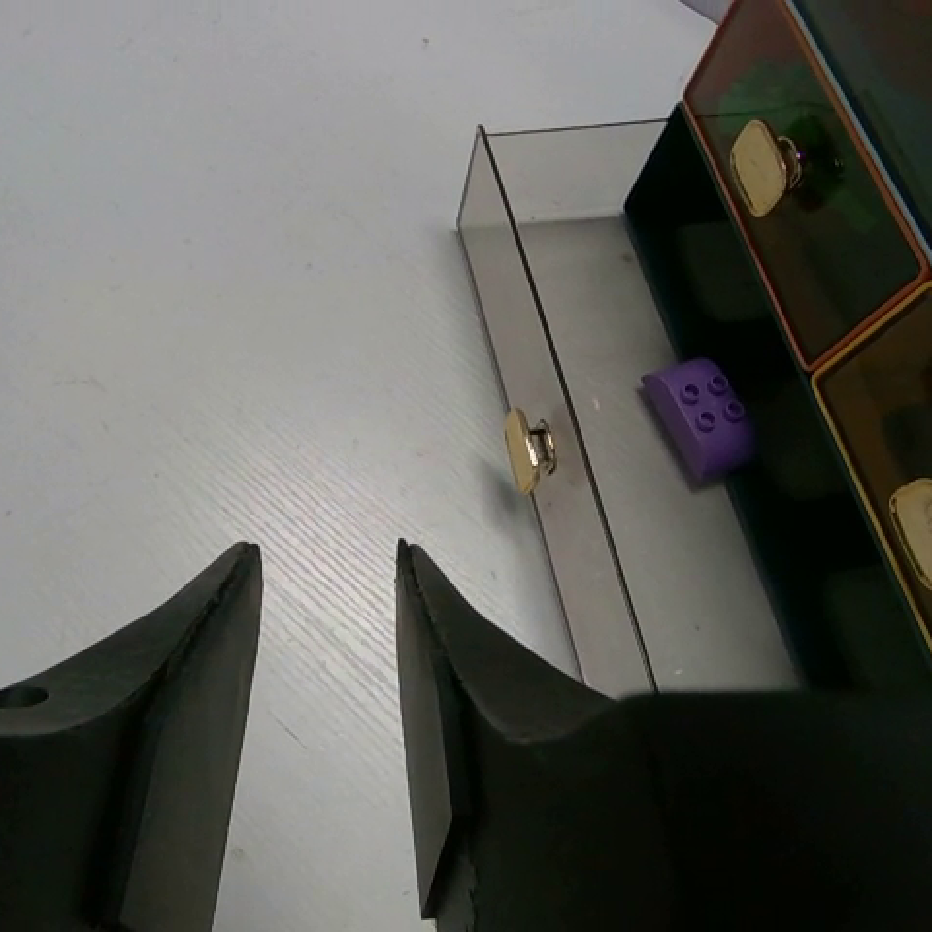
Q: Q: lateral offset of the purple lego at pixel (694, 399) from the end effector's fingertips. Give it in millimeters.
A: Right: 173 millimeters.
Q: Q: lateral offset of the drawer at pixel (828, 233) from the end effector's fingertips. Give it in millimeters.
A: Right: 193 millimeters.
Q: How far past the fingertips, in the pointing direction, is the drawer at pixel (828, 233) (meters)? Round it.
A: 0.19 meters.
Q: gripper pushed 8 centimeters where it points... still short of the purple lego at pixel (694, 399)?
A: Yes.
